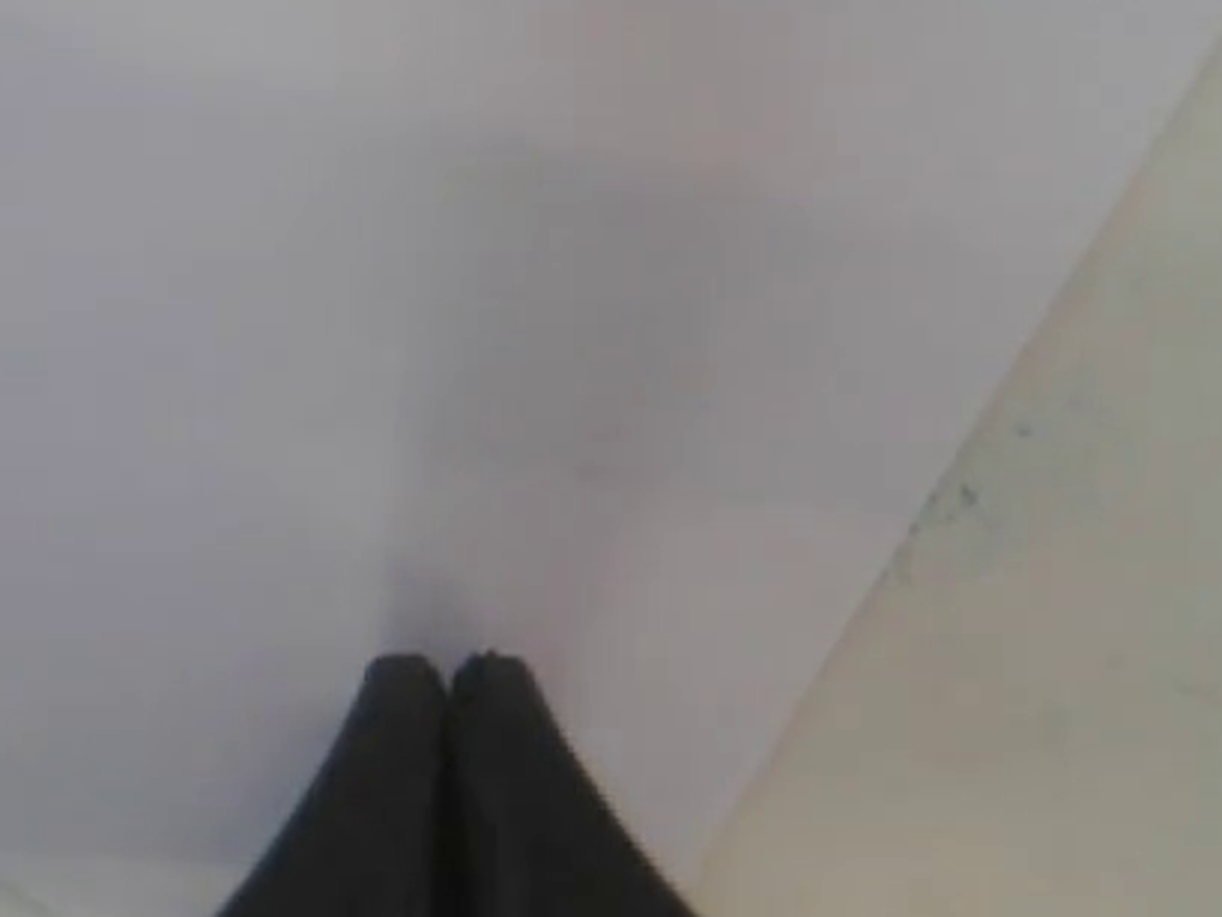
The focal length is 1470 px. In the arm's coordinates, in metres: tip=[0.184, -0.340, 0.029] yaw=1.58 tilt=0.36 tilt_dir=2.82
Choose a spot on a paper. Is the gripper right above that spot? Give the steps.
Paper: pixel (141, 225)
Spot straight below the gripper: (430, 737)
Error right in the image ≈ -0.025 m
Error up in the image ≈ 0.044 m
Image right, in the arm's axes = (cos(yaw), sin(yaw)) = (cos(1.58), sin(1.58)) = (-0.009, 1.000)
Image up, in the arm's axes = (-sin(yaw), cos(yaw)) = (-1.000, -0.009)
Move = error right * image right + error up * image up = -0.025 * (-0.009, 1.000) + 0.044 * (-1.000, -0.009) = (-0.044, -0.025) m
Target = tip + move = (0.184, -0.340) + (-0.044, -0.025) = (0.140, -0.365) m
Distance to move = sqrt((-0.044)^2 + (-0.025)^2) = 0.051 m
Lined up (within 0.02 m)? 0.051 >= 0.02, so no
